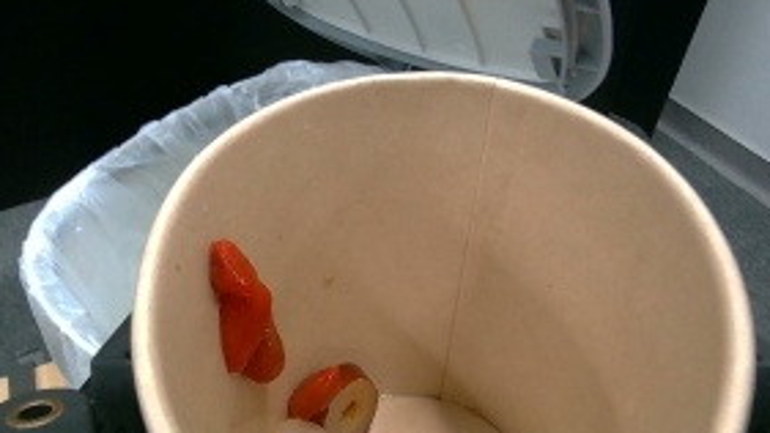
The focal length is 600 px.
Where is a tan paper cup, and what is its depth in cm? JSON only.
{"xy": [486, 248], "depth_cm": 13.0}
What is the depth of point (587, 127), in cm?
9.1
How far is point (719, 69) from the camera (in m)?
1.52
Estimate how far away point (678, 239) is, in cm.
8.0
